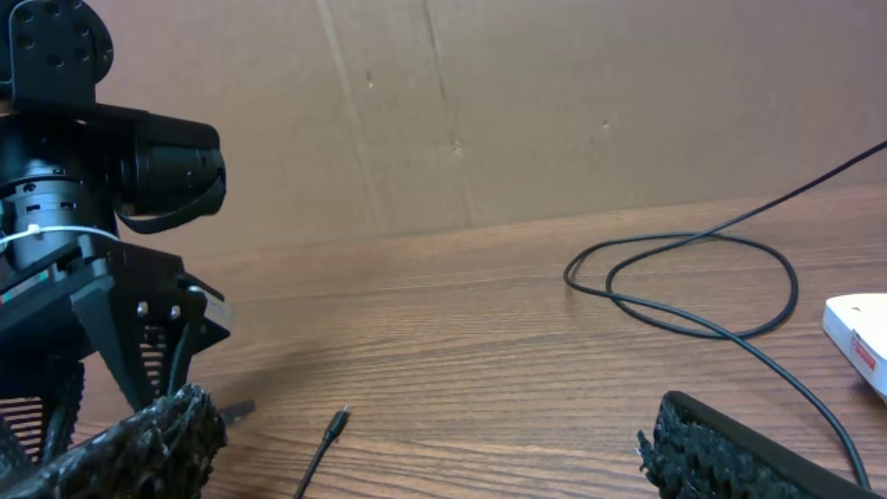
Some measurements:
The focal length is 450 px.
the white adapter distance from fingertips: 32.6 cm.
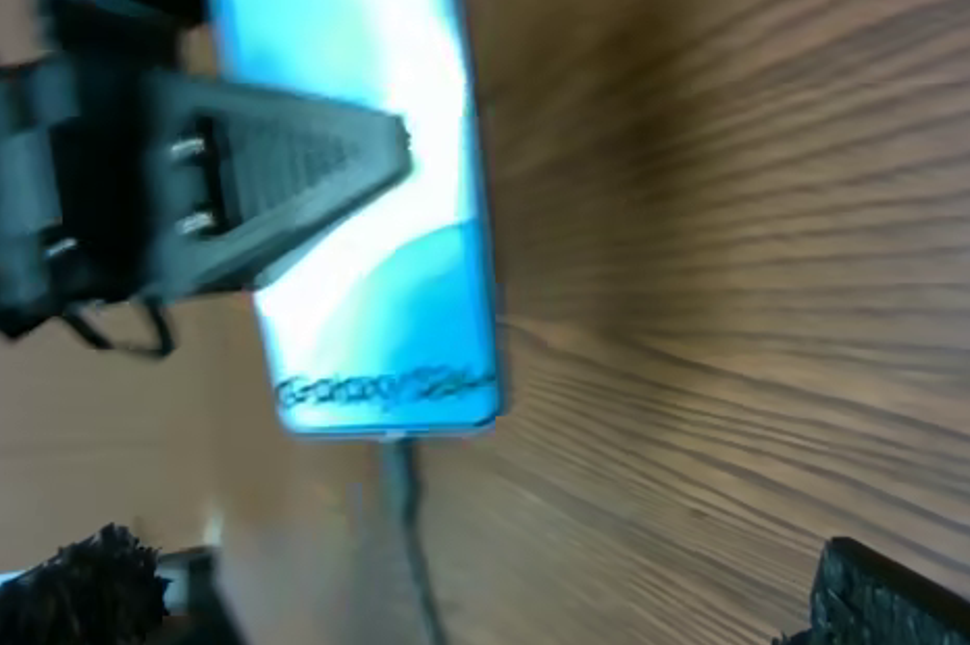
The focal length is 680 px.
the phone distance from fingertips: 14.0 cm.
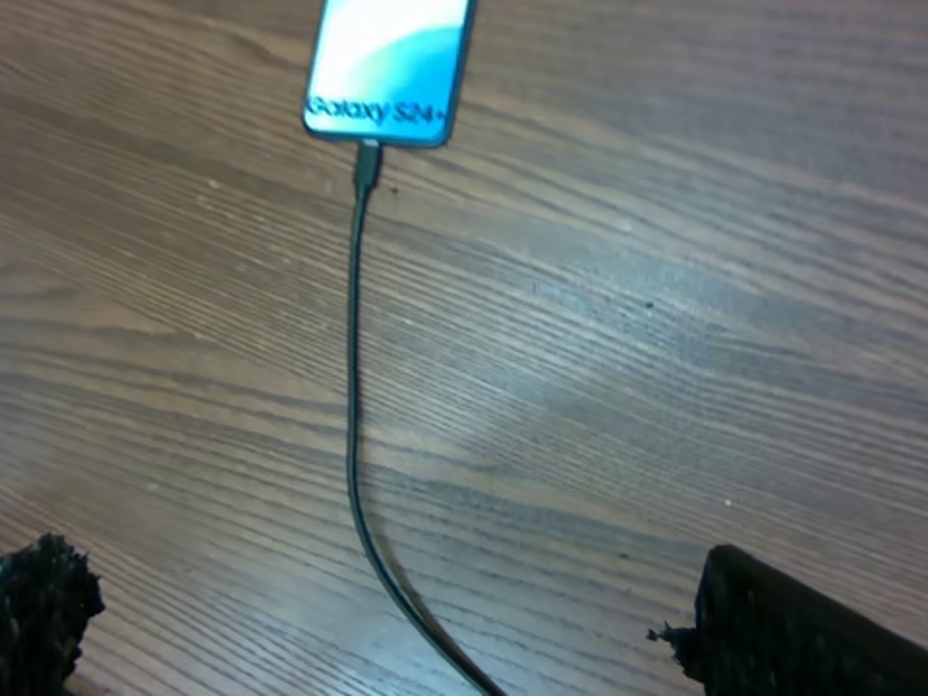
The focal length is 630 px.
the phone distance from fingertips: 27.3 cm.
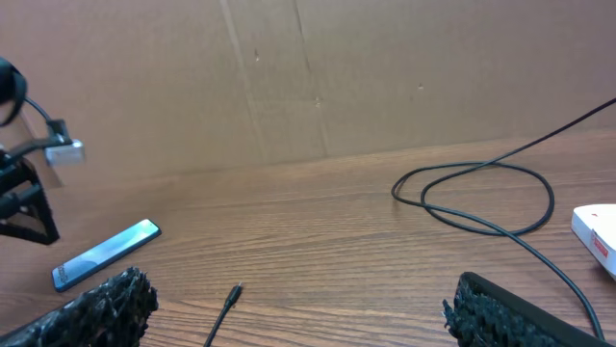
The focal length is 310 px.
the white adapter at (593, 221) distance from fingertips: 33.0 cm.
